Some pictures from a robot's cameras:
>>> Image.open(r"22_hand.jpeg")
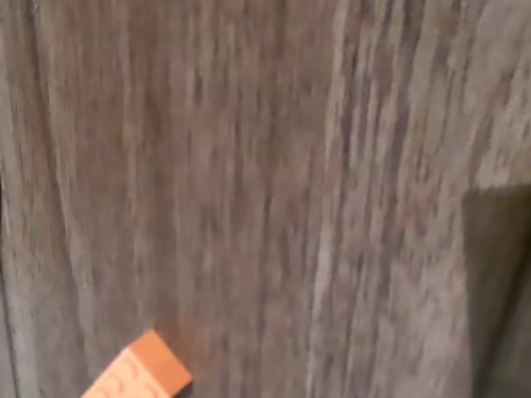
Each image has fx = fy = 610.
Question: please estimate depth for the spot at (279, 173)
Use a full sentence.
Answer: The distance between the camera and the spot at (279, 173) comes out to 11.5 centimeters.

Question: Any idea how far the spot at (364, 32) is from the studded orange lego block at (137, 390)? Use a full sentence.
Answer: Taking depth into account, the spot at (364, 32) and the studded orange lego block at (137, 390) are 9.2 centimeters apart.

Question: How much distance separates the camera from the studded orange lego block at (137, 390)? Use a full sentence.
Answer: The camera sees the studded orange lego block at (137, 390) at a depth of 13.8 centimeters.

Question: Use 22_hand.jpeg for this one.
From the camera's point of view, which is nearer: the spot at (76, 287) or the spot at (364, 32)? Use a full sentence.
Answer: In the comparison between the spot at (76, 287) and the spot at (364, 32), the closer to the camera is the spot at (364, 32).

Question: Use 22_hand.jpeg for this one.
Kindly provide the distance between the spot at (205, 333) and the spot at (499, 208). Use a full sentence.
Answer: From the spot at (205, 333) to the spot at (499, 208) it is 6.7 centimeters.

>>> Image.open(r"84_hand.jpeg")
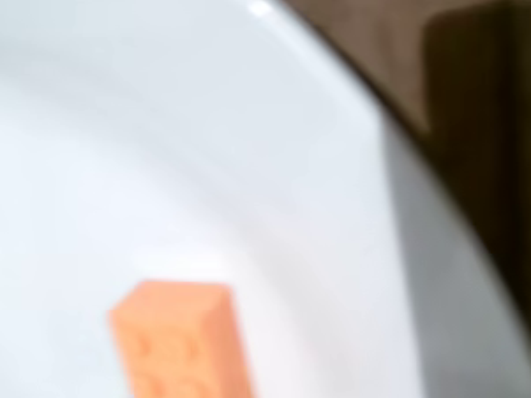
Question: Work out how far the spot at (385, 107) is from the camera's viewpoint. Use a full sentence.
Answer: From where the picture was taken, the spot at (385, 107) is about 7.8 centimeters away.

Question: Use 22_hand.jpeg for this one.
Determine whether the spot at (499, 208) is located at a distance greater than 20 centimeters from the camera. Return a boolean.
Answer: false

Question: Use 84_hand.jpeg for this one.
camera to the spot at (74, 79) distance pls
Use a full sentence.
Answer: The distance from the camera to the spot at (74, 79) is 8.5 centimeters.

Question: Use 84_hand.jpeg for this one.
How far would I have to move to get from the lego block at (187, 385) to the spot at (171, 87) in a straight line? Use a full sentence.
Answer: The direct distance between the lego block at (187, 385) and the spot at (171, 87) works out to 4.5 centimeters.

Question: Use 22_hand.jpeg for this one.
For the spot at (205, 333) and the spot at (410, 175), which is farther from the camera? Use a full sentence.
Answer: Between the spot at (410, 175) and the spot at (205, 333), the one that lies farther from the camera is the spot at (205, 333).

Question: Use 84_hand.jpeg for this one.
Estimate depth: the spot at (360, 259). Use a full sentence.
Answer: Looking through the camera, the spot at (360, 259) is about 7.3 centimeters away.

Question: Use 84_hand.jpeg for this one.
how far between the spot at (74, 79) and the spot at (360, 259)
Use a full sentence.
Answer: The direct distance between the spot at (74, 79) and the spot at (360, 259) works out to 4.6 centimeters.

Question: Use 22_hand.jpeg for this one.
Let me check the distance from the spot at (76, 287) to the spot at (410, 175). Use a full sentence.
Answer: distance from the spot at (76, 287) to the spot at (410, 175) is roughly 9.1 centimeters

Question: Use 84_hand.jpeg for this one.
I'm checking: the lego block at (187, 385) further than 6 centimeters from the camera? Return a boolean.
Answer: true

